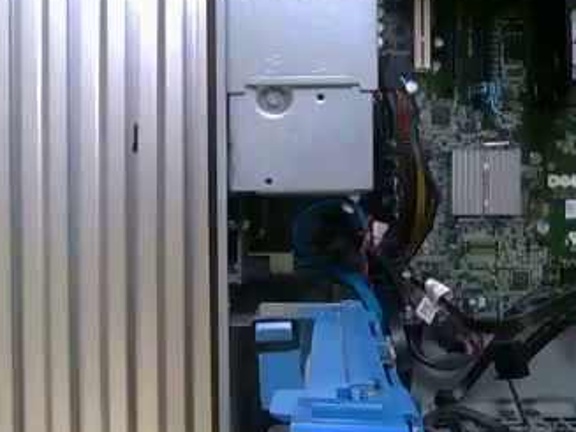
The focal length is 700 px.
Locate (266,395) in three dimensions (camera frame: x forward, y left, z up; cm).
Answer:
(31.0, 0.9, -8.0)

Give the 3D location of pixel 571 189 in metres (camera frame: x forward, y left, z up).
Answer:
(0.445, -0.181, 0.017)

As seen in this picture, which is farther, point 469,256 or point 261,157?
point 469,256

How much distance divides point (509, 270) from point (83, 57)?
315mm

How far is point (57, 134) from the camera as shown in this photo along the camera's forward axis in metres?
0.47

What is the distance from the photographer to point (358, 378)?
164mm

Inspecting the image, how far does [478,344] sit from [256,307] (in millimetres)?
176

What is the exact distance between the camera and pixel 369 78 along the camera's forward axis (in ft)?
0.99

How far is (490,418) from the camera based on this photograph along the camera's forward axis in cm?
42.4

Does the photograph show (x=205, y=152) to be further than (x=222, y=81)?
Yes

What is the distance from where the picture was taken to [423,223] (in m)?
0.38

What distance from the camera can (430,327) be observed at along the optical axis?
45.0 centimetres

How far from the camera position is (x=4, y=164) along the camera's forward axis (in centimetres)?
47.0

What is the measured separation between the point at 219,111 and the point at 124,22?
8.25 inches

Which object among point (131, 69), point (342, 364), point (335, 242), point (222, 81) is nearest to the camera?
point (342, 364)

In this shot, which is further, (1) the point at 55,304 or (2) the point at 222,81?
(1) the point at 55,304

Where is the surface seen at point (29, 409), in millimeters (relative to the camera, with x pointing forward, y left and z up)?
(468, 176, -132)

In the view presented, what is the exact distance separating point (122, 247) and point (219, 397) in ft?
0.65

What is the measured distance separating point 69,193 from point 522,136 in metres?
0.30

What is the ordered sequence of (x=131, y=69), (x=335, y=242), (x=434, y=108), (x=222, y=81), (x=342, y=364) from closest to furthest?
(x=342, y=364) → (x=222, y=81) → (x=335, y=242) → (x=434, y=108) → (x=131, y=69)

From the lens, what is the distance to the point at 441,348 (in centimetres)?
45.3

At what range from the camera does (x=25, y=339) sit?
1.538 ft

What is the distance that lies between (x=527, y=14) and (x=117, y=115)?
27.5cm
